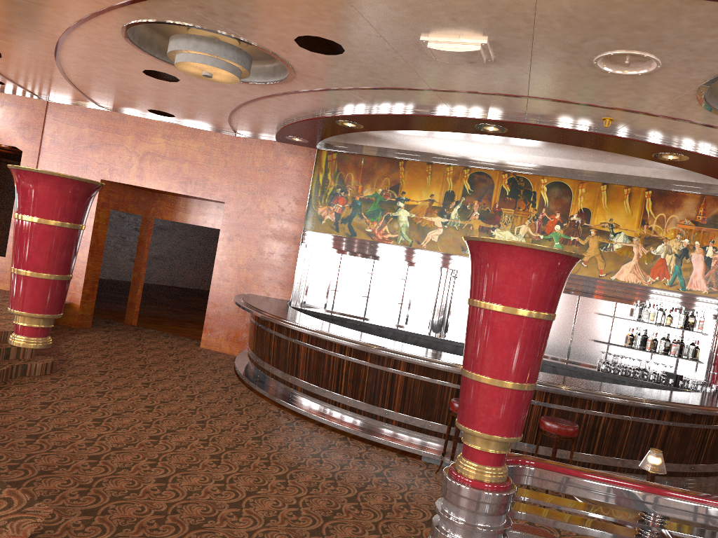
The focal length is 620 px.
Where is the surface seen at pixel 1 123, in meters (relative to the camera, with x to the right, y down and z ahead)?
(-5.80, -2.50, 10.09)

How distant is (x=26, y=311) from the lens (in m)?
2.62

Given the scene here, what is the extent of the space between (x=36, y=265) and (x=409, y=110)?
4.92m

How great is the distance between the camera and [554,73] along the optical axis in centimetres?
489

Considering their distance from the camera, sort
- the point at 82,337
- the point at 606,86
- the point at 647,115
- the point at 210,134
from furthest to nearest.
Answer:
1. the point at 210,134
2. the point at 82,337
3. the point at 647,115
4. the point at 606,86

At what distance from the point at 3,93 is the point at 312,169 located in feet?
16.9

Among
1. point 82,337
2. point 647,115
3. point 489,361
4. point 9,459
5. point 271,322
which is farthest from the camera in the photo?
point 82,337

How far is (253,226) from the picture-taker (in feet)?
33.2

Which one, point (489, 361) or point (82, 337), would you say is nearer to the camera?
point (489, 361)

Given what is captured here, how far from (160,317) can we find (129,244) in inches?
291

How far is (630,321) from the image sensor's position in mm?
8691

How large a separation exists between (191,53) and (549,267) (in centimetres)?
493

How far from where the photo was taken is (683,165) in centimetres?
685

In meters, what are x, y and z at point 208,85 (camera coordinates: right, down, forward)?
(-1.77, -2.26, 7.33)

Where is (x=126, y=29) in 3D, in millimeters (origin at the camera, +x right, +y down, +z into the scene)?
(-2131, -2274, 5700)

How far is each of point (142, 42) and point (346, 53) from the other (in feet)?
7.60

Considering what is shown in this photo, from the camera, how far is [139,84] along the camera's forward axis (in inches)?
311

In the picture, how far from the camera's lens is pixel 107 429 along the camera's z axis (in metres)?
5.58

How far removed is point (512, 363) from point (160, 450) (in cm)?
418

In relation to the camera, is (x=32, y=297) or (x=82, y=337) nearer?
(x=32, y=297)

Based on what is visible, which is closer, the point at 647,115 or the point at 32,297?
the point at 32,297

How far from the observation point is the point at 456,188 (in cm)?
935

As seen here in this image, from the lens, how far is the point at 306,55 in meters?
5.55
